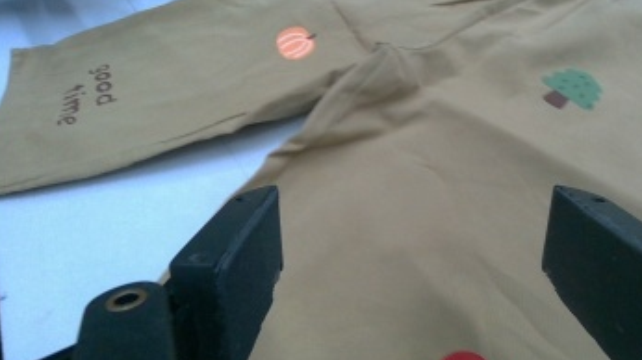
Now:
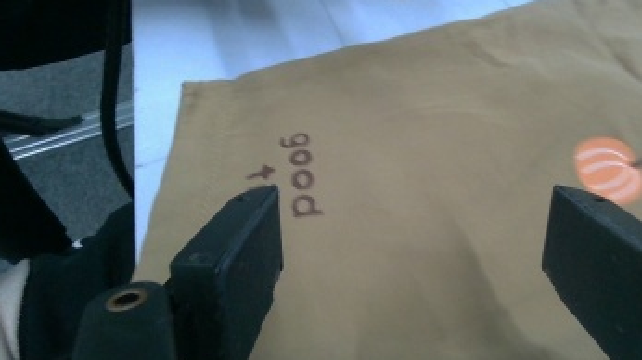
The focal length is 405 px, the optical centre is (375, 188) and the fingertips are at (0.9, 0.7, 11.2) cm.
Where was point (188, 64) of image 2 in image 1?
[12, 43]
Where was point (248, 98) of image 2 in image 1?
[63, 53]
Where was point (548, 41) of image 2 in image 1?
out of view
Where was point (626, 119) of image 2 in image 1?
[303, 14]
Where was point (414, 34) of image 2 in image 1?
out of view
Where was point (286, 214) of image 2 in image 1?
[91, 105]
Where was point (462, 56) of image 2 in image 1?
[216, 5]
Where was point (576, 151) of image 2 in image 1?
[277, 38]
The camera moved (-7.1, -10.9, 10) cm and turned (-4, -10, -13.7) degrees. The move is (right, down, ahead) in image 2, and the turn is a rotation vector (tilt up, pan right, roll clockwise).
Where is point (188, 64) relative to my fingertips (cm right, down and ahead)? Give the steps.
Same point in image 1: (12, 43)
Lens distortion: small
Without the rotation = (12, 43) rotated by (4, 10, 13.7) degrees = (155, -38)
Shift in y = -38 - 64 = -102 px
Pixels from centre = -38 - 188 = -226 px
Depth = (focal length * move down - pixels from centre * move ahead) / shift = (405 * (-10.9) - (-226) * 10) / (-102) = (-4414.5 - (-2260)) / (-102) = -2154.5 / (-102) = 21.1 cm
Right of the camera ≈ -9.9 cm
Down from the camera ≈ -6.6 cm
From the fingertips = (right, down, depth) - fingertips = (-9.9, -6.6, 21.1) - (0.9, 0.7, 11.2) = (-10.8, -7.3, 9.9) cm
If I closed now, would that point be between the fingertips? no
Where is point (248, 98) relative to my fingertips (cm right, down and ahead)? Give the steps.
Same point in image 1: (63, 53)
Lens distortion: small
Without the rotation = (63, 53) rotated by (4, 10, 13.7) degrees = (195, -21)
Shift in y = -21 - 98 = -119 px
Pixels from centre = -21 - 188 = -209 px
Depth = (focal length * move down - pixels from centre * move ahead) / shift = (405 * (-10.9) - (-209) * 10) / (-119) = (-4414.5 - (-2090)) / (-119) = -2324.5 / (-119) = 19.5 cm
Right of the camera = (x - centre x) * depth / focal length = (248 - 375) * 19.5 / 405 = -6.1 cm
Down from the camera = (y - centre y) * depth / focal length = (98 - 188) * 19.5 / 405 = -4.3 cm
From the fingertips = (right, down, depth) - fingertips = (-6.1, -4.3, 19.5) - (0.9, 0.7, 11.2) = (-7.0, -5.0, 8.3) cm
If I closed now, would that point be between the fingertips? no
